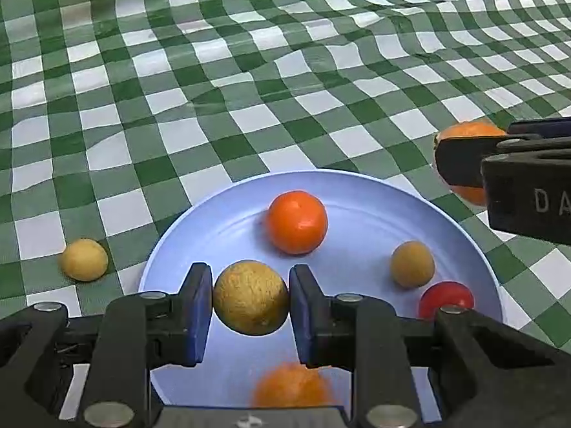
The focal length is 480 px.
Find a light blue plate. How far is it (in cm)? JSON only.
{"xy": [196, 244], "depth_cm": 28.0}
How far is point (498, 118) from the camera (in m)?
0.41
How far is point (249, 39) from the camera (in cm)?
47.9
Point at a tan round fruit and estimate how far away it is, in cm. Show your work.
Position in the image: (250, 297)
Opposite edges: (251, 260), (251, 335)
Span in the image = 335 - 260 = 75 px
Real span: about 2.3 cm
Distance from the camera = focal length * real span / span in the image = 480 * 2.3 / 75 = 14.7 cm
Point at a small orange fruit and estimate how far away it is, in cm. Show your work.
Position in the image: (297, 220)
Opposite edges: (261, 223), (327, 223)
Span in the image = 327 - 261 = 66 px
Real span: about 3.9 cm
Distance from the camera = focal length * real span / span in the image = 480 * 3.9 / 66 = 28.4 cm
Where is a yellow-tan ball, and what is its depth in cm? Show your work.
Position in the image: (84, 258)
Opposite edges: (64, 247), (105, 274)
Span in the image = sqrt((105 - 64)^2 + (274 - 247)^2) = 49 px
Real span: about 3.0 cm
Distance from the camera = focal length * real span / span in the image = 480 * 3.0 / 49 = 29.4 cm
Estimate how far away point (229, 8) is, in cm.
53.7
